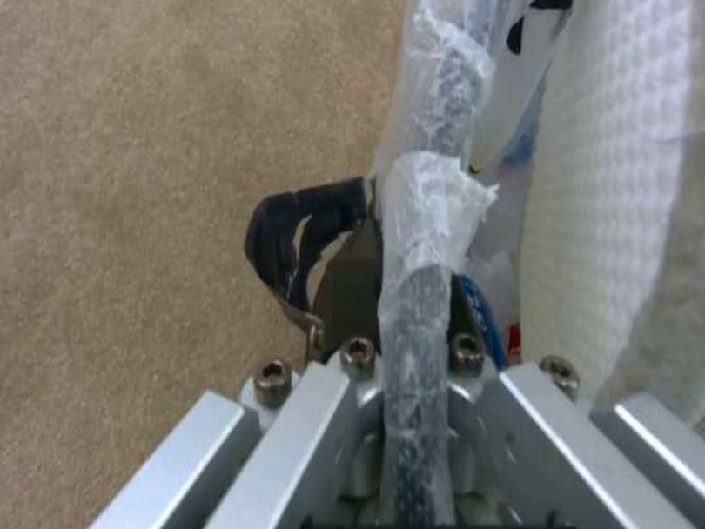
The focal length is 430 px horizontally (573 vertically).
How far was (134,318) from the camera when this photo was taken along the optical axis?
0.352 metres

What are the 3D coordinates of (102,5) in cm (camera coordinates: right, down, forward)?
(-25.0, -19.4, 41.3)

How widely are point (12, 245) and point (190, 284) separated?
0.141 metres

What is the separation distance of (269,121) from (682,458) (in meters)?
0.408

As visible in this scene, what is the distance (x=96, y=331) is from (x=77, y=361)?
0.021 meters

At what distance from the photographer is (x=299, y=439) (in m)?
0.076

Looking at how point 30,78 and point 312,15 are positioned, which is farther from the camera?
point 312,15

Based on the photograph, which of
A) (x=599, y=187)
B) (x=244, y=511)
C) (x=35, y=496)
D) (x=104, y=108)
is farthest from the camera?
(x=104, y=108)

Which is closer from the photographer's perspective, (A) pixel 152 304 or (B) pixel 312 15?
(A) pixel 152 304

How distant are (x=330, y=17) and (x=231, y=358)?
0.312 meters

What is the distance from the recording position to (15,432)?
0.308 metres

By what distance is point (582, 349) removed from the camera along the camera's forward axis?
0.480 feet

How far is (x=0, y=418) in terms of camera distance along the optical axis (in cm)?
30.8

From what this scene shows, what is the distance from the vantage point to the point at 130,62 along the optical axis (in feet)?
1.332

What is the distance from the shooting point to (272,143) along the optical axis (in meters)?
0.427

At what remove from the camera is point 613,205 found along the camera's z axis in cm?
13.4

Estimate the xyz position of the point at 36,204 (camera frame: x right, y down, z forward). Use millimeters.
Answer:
(-267, -38, 351)

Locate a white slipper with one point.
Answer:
(623, 178)
